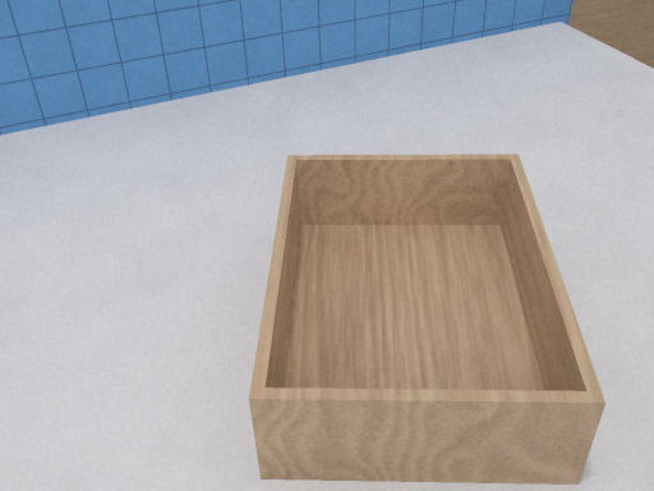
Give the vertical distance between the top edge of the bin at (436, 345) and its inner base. About 49 millimeters.
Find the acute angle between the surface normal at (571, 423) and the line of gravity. About 90°.
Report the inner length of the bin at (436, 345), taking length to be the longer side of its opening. About 179 millimeters.
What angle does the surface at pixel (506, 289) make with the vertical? About 90°.
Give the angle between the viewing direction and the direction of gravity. About 52°.
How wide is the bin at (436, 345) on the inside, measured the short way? About 129 millimeters.
